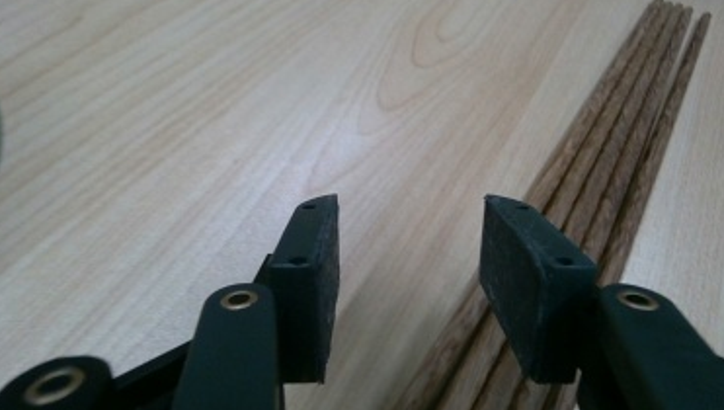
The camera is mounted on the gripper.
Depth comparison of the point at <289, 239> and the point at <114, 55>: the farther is the point at <114, 55>.
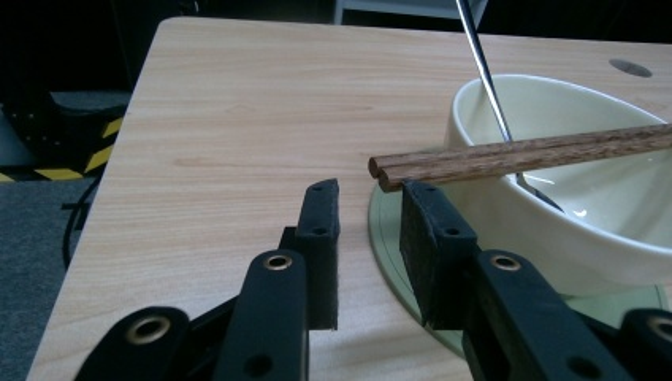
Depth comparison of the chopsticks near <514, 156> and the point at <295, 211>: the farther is the point at <295, 211>.
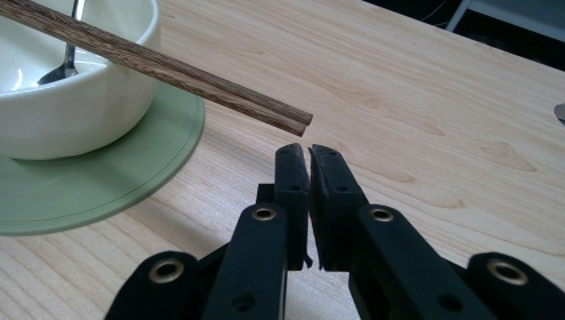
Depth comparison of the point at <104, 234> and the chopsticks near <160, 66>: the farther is the point at <104, 234>.
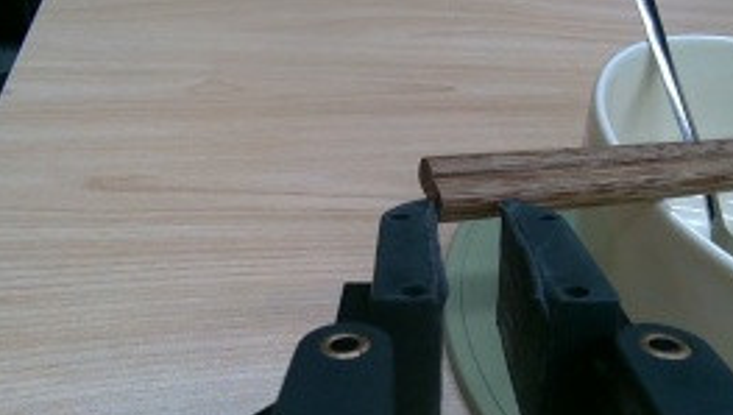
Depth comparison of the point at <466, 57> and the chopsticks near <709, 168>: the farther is the point at <466, 57>.
